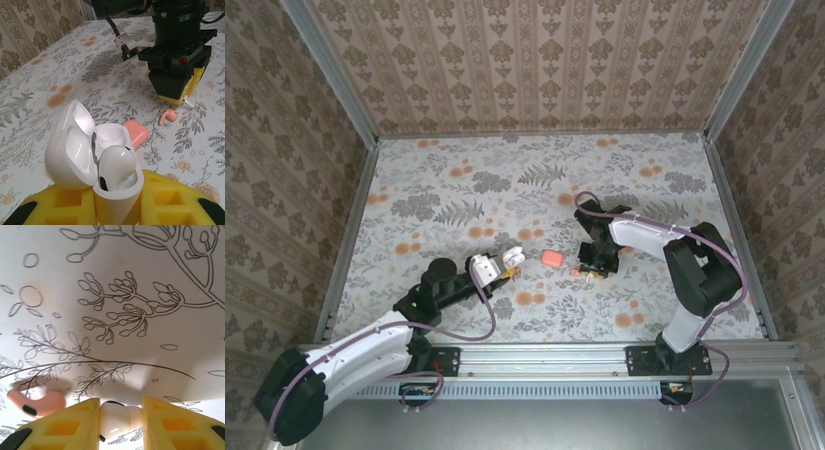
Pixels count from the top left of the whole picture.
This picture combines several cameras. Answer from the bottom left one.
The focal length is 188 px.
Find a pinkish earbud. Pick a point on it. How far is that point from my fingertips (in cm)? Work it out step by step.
Where the fingertips would meet: pixel (120, 405), depth ≈ 9.3 cm
Pinkish earbud: pixel (36, 401), depth ≈ 9.2 cm
Forward = object depth - fingertip depth = 9.2 - 9.3 = -0.1 cm
Right of the fingertips ≈ -4.2 cm
Down from the fingertips ≈ -0.3 cm
Distance = √(forward² + right² + down²) = √((-0.1)² + (-4.2)² + (-0.3)²) = 4.2 cm
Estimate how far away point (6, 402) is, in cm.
10.9
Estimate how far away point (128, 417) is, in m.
0.09
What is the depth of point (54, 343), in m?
0.08
